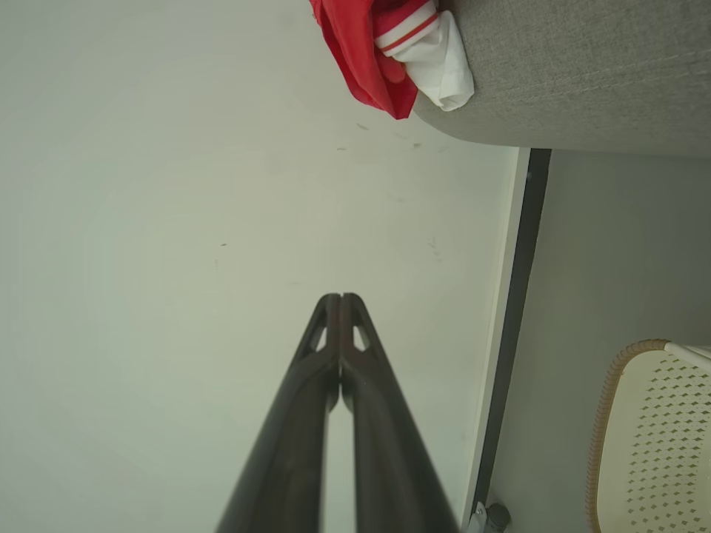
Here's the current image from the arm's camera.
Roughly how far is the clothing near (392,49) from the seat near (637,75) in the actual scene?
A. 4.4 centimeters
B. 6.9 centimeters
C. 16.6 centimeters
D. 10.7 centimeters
C
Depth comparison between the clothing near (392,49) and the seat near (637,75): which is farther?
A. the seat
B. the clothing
B
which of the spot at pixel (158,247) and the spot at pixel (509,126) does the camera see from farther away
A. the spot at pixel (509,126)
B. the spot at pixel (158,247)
B
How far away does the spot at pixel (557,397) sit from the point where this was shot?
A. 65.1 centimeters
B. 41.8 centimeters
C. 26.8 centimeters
A
